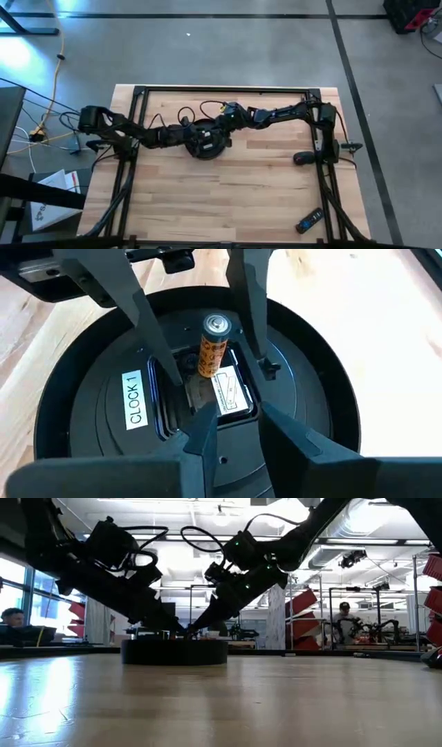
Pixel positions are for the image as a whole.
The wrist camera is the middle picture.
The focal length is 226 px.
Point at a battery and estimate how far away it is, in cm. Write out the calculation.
Position in the image: (211, 349)
Opposite edges: (200, 343), (226, 347)
Size in the image = √((226 - 200)² + (347 - 343)²) = 26 px
True size ≈ 1.4 cm
Distance = focal length × true size / size in the image = 226 × 1.4 / 26 = 12.2 cm
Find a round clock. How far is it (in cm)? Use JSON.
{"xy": [103, 421], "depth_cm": 13.9}
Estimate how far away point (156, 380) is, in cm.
15.1
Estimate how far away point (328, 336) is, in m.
0.227
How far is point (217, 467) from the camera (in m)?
0.125
